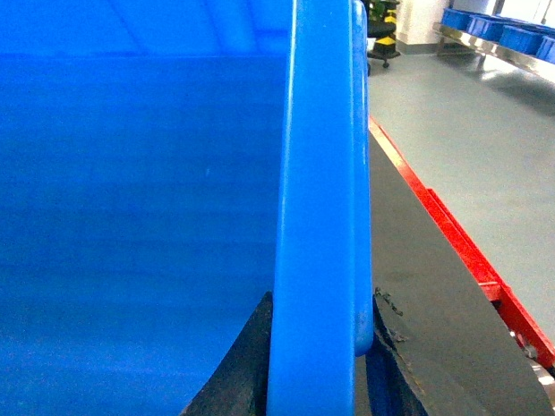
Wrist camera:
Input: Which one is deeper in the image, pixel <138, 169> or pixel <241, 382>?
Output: pixel <138, 169>
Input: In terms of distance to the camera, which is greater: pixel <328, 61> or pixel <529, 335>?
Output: pixel <529, 335>
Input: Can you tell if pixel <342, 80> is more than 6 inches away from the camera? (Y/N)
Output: N.
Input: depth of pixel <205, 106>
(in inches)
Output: Somewhere near 10.5 inches.
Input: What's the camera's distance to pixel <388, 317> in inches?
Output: The depth is 3.3 inches.
